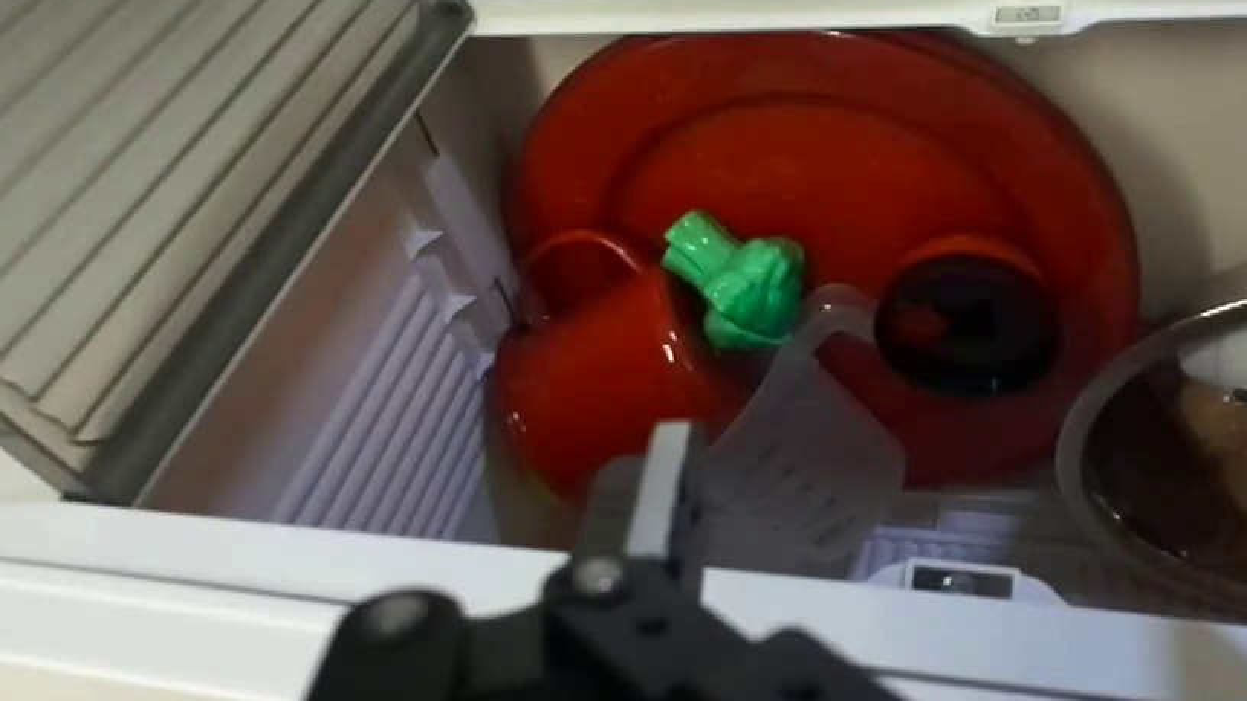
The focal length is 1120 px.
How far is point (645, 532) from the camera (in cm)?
12.8
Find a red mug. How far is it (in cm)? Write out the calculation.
Location: (607, 368)
Endpoints: (496, 405), (696, 302)
Span in the image = sqrt((696 - 496)**2 + (405 - 302)**2) = 225 px
Physical span ~ 9.3 cm
Distance = focal length * physical span / span in the image = 1120 * 9.3 / 225 = 46.3 cm
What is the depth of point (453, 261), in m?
0.44
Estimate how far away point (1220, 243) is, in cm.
41.5
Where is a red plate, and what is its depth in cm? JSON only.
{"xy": [859, 142], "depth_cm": 41.0}
